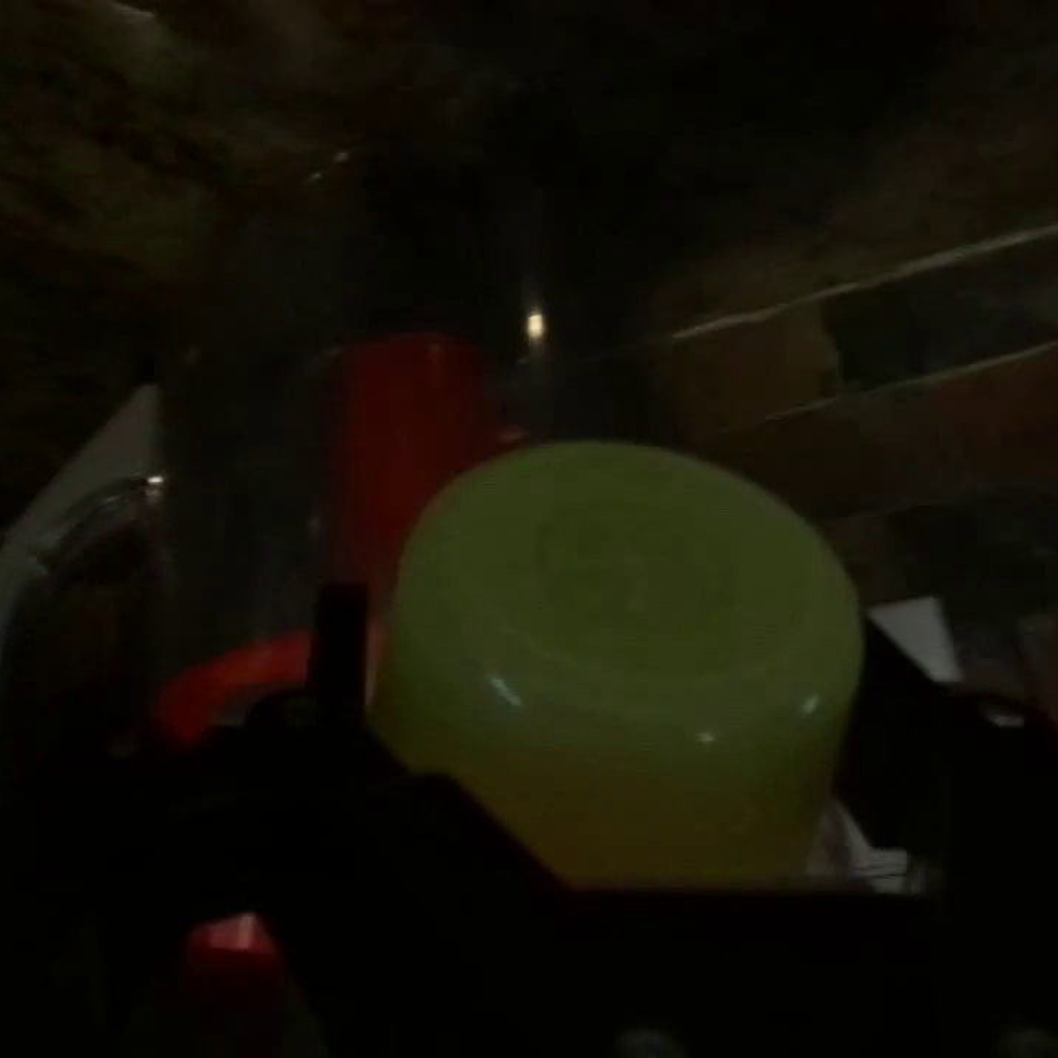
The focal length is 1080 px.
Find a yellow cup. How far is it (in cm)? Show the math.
Position in the image: (622, 588)
Endpoints: (390, 607), (844, 725)
Span in pixels = √((844 - 390)² + (725 - 607)²) = 469 px
Real span ≈ 5.3 cm
Distance from the camera = focal length · real span / span in pixels = 1080 · 5.3 / 469 = 12.2 cm
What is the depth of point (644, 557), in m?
0.13
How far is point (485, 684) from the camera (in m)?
0.12
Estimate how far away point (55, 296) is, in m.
0.42
